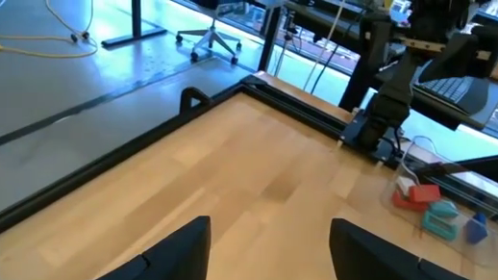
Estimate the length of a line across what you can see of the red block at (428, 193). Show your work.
Actual size: about 6.6 cm
Endpoints: (409, 193), (439, 193)
Apparent size = 439 - 409 = 30 px
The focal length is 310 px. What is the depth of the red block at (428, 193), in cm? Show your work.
Distance from the camera = focal length * actual size / apparent size = 310 * 6.6 / 30 = 68.2 cm
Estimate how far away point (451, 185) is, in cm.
72.0
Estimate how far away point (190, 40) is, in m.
3.17
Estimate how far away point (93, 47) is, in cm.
268.5
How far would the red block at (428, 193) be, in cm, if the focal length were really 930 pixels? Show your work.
Distance from the camera = focal length * actual size / apparent size = 930 * 6.6 / 30 = 204.6 cm
